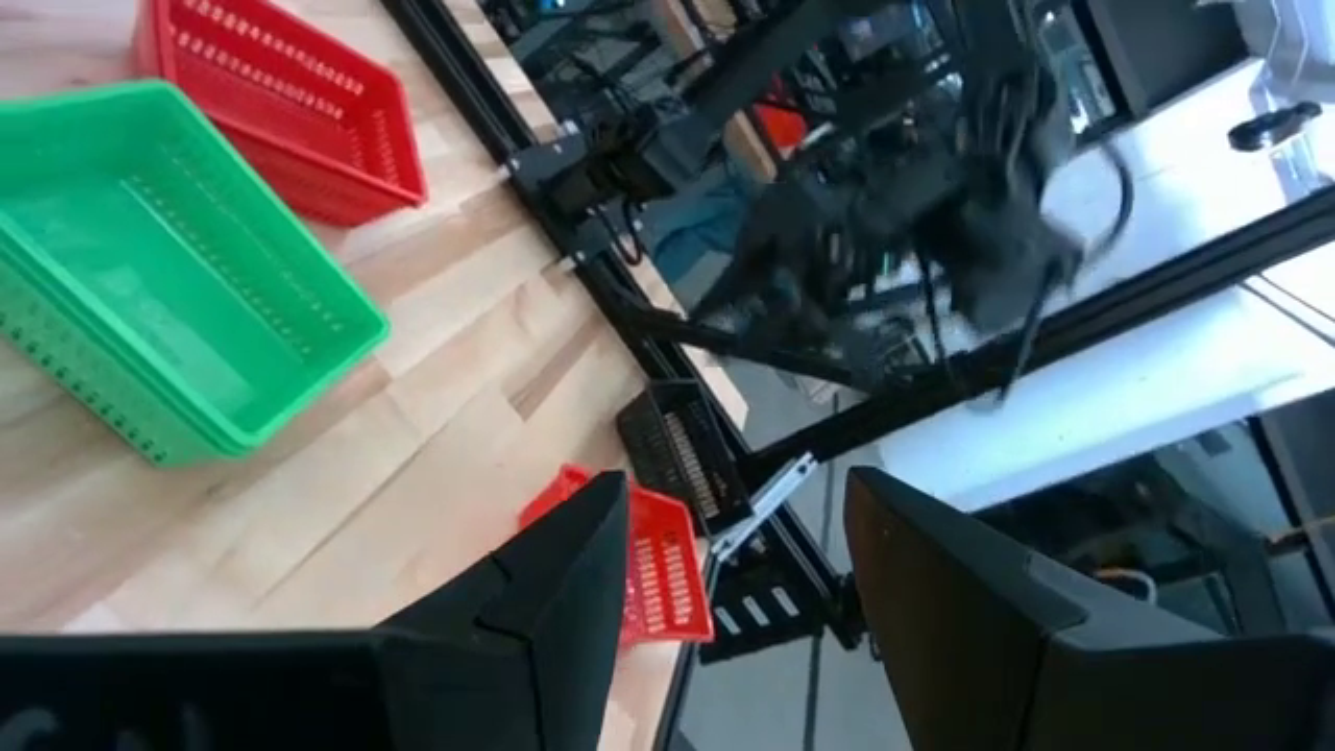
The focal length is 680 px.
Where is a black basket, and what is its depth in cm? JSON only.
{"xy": [683, 468], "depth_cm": 62.1}
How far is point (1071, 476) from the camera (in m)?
4.219
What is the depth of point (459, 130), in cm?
65.0
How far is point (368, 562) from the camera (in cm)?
37.5
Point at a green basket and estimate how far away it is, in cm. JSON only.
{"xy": [182, 305], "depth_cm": 34.0}
